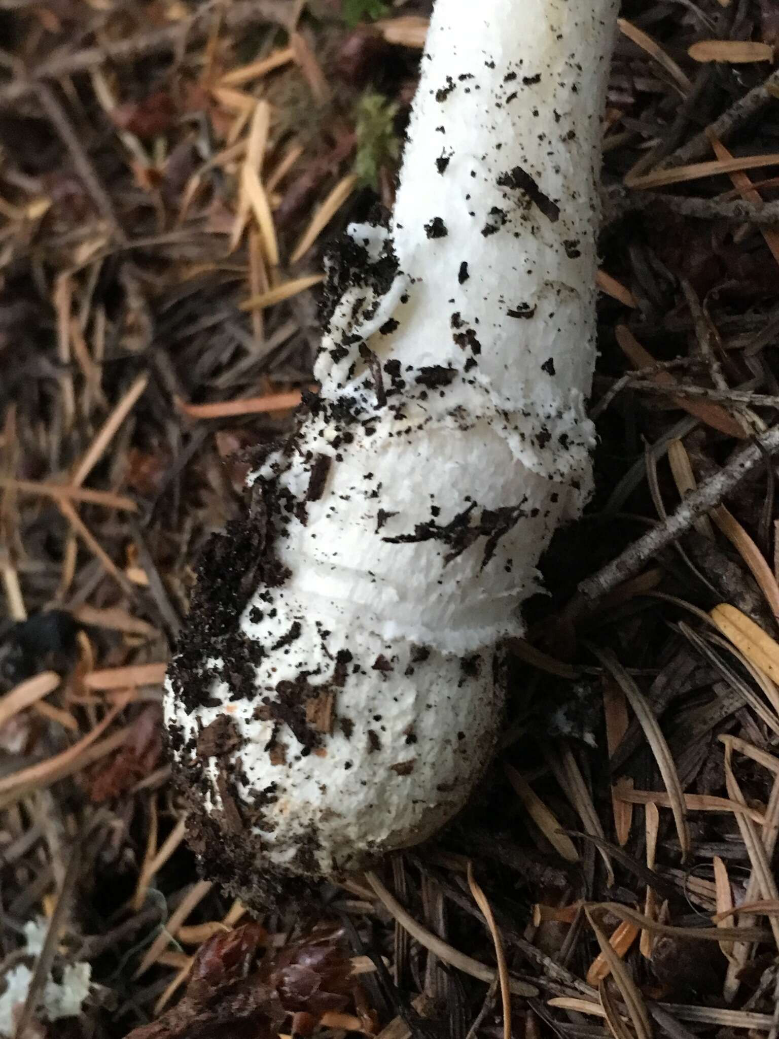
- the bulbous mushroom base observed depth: 10.9 cm.
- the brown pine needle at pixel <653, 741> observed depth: 11.6 cm.
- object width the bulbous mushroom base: 3.1 cm.
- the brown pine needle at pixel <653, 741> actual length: 2.1 cm.
